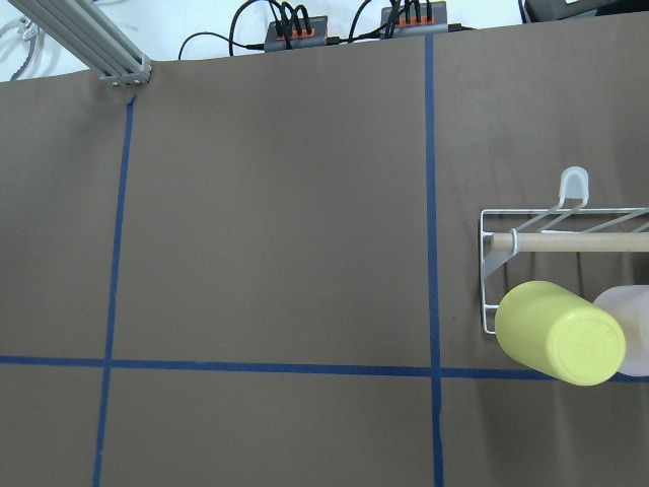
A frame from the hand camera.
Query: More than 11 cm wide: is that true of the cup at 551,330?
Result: Nope
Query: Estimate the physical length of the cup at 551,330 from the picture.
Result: About 10.0 cm, I think.
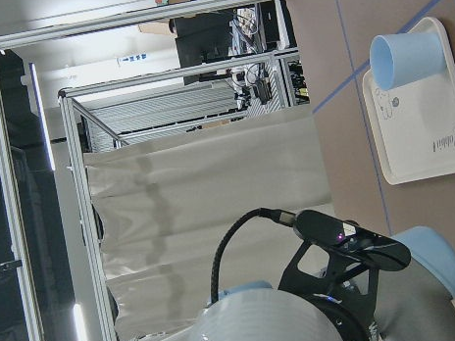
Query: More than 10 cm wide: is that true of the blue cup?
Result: Nope
